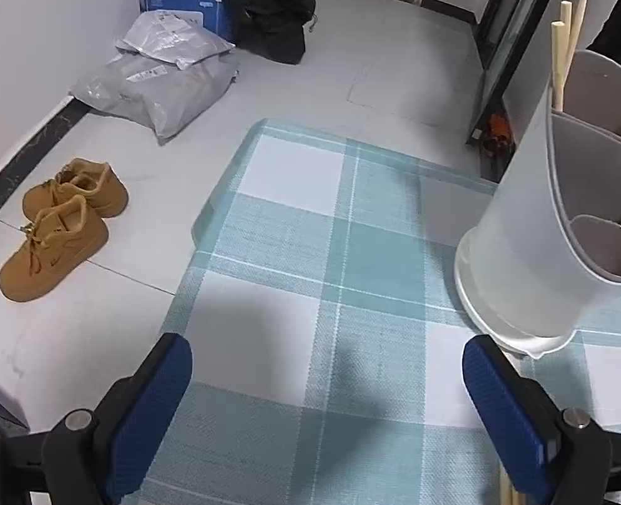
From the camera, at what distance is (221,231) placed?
0.26m

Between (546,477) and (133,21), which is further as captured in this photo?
(133,21)

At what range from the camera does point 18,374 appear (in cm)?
52.1

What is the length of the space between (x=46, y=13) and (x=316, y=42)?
101.8cm

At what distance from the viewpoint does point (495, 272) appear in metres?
0.21

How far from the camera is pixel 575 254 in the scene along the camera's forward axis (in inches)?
6.10

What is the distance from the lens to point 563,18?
0.419ft

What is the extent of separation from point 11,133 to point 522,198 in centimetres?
100.9

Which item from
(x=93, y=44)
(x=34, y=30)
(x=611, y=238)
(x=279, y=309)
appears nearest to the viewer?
(x=611, y=238)

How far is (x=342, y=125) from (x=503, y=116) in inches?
22.00

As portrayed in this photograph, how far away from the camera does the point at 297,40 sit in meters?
1.14

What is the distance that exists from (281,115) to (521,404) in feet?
3.44

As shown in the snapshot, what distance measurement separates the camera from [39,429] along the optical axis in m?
0.48

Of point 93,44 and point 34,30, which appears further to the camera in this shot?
point 93,44

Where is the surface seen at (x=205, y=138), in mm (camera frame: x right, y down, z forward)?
(-271, -289, 928)

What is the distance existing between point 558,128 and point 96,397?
686 mm

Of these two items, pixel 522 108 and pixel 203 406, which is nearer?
pixel 203 406

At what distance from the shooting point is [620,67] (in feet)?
0.52

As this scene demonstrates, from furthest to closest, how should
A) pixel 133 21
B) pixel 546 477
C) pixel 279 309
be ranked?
pixel 133 21 > pixel 279 309 > pixel 546 477

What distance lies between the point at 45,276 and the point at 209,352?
0.59 meters

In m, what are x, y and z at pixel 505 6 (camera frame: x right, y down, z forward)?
(0.969, -1.232, 1.458)

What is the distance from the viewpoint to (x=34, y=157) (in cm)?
77.5

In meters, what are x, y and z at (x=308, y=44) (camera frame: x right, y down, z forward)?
(-0.016, -0.802, 1.332)
